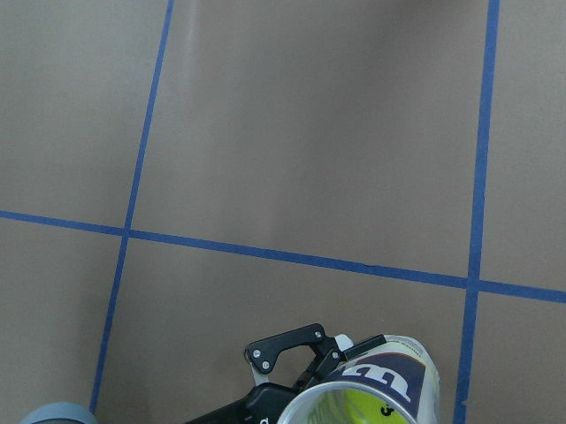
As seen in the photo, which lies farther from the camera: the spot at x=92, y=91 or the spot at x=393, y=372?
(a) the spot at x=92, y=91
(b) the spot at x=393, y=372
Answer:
a
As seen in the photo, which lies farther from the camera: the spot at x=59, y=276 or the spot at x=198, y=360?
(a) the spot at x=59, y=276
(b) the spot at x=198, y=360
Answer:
a
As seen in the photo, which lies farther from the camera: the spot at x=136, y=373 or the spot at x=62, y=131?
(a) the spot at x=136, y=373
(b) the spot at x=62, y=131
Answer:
b
